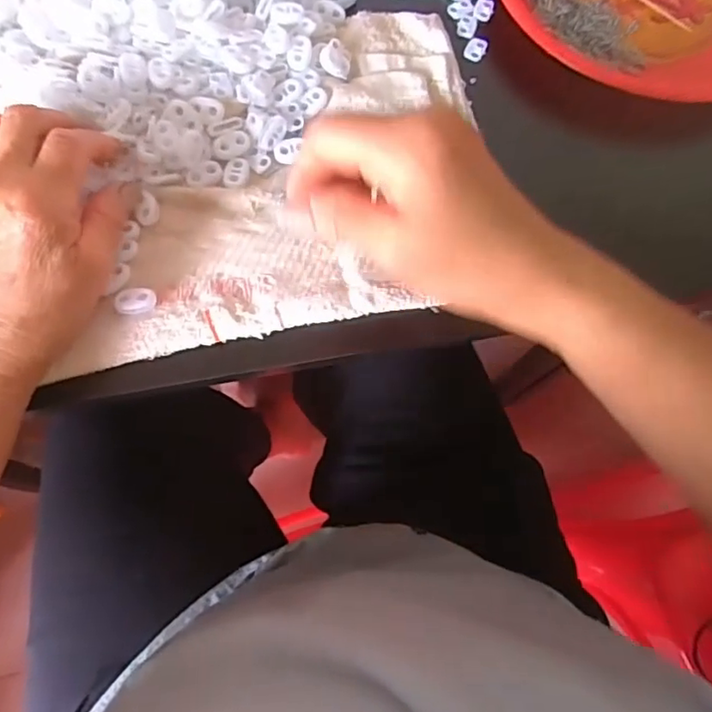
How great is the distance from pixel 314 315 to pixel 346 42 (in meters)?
0.193

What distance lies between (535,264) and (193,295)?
0.185m

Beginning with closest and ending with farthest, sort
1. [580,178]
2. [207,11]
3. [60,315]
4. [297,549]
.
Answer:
1. [60,315]
2. [207,11]
3. [297,549]
4. [580,178]

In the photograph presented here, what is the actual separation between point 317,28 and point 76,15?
14.9 cm

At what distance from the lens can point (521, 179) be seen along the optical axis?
0.524 meters

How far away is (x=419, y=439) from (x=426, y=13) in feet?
1.188

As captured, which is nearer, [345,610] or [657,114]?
[345,610]

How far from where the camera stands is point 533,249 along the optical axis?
0.228 metres

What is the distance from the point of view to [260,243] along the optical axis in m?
0.336

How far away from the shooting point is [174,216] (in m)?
0.340

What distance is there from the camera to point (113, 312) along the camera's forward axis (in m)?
0.315

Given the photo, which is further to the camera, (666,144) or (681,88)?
(666,144)

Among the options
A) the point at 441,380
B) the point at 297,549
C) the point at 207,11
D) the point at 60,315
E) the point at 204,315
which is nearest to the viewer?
the point at 60,315

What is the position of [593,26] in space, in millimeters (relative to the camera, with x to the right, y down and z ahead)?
(164, -229, 395)

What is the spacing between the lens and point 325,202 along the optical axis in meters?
0.253

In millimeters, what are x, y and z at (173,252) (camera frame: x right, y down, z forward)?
(-105, -61, 333)

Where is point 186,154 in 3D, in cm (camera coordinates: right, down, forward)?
(-9.8, -11.7, 33.1)

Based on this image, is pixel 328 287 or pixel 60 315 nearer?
pixel 60 315

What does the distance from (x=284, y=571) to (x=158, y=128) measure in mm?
298

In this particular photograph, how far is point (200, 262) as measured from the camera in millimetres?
332

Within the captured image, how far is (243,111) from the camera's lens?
1.138ft

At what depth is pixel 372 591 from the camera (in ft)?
1.112

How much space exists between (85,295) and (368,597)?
8.70 inches
